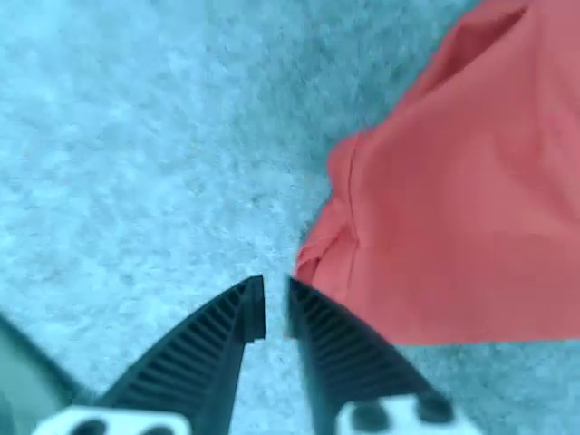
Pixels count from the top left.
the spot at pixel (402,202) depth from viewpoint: 7 in
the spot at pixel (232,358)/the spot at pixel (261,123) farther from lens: the spot at pixel (261,123)
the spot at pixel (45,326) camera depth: 8 in
